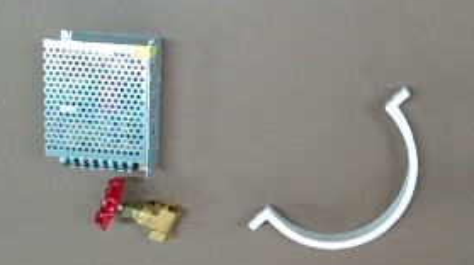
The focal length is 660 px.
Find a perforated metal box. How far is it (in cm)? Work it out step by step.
Position in the image: (101, 78)
Edges: (97, 169), (102, 34)
Apparent size = sqrt((102 - 97)^2 + (169 - 34)^2) = 135 px
Actual size: about 12.5 cm
Depth = focal length * actual size / apparent size = 660 * 12.5 / 135 = 61.1 cm
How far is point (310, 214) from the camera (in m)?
0.65
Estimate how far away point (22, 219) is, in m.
0.67
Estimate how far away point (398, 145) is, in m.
0.63
